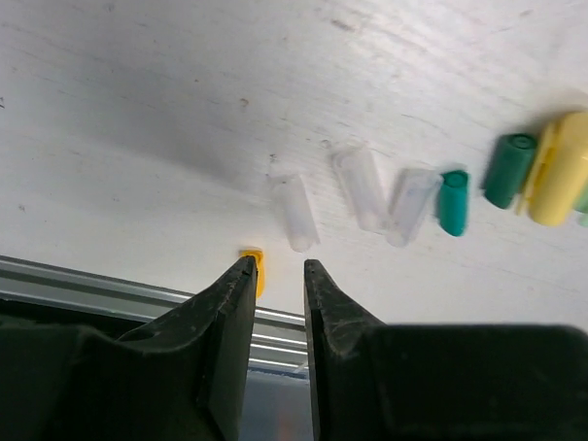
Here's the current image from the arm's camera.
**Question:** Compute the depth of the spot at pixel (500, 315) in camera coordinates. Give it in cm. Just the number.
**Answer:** 25.7

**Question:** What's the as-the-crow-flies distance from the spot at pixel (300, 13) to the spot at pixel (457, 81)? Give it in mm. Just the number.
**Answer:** 57

